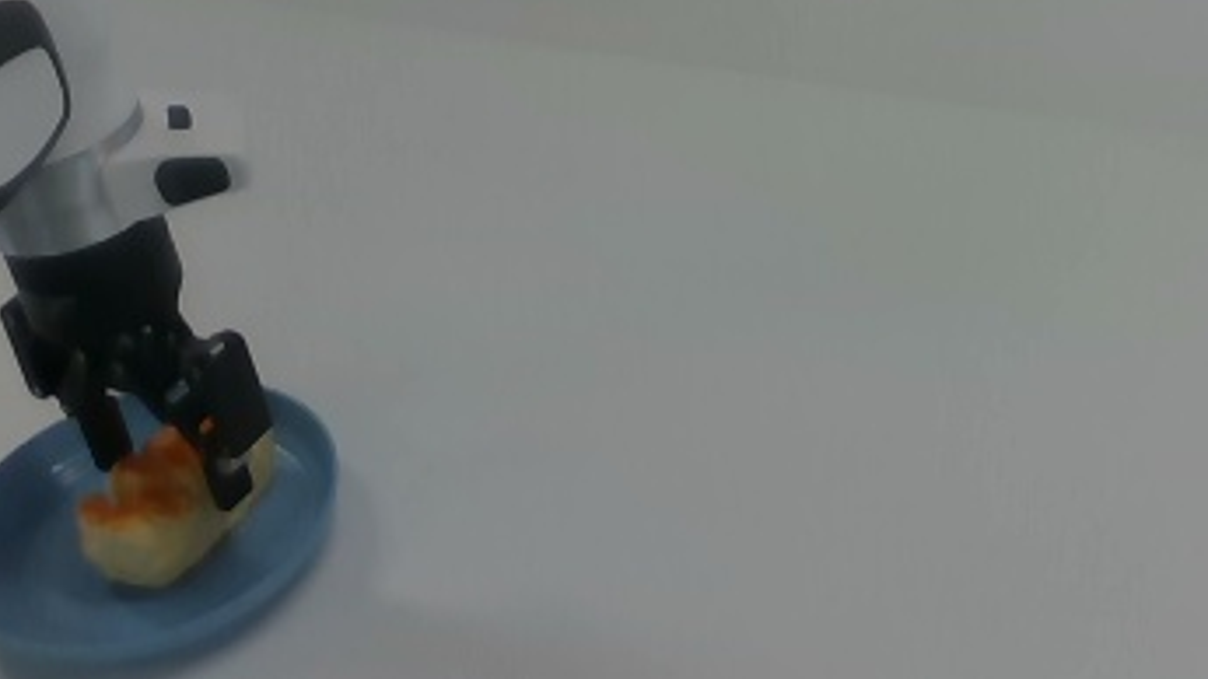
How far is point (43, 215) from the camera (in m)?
0.947
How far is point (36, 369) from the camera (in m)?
1.076
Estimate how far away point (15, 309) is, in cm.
105.7
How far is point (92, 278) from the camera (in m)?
0.976
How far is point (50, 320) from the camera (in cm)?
99.1
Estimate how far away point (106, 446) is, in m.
1.098
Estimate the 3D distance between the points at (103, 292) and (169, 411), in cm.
7.6
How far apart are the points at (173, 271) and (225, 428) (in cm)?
7.9
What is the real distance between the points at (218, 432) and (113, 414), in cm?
10.9
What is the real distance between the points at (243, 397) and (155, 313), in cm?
5.8
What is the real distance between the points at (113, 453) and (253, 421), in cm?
11.7
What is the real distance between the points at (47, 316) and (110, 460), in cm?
13.9
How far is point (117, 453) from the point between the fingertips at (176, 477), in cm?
4.0
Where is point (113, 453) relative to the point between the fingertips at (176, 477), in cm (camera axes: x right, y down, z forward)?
-3.6, -1.1, 1.5
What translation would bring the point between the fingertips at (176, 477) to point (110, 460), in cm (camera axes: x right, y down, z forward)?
-3.8, -0.7, 1.4
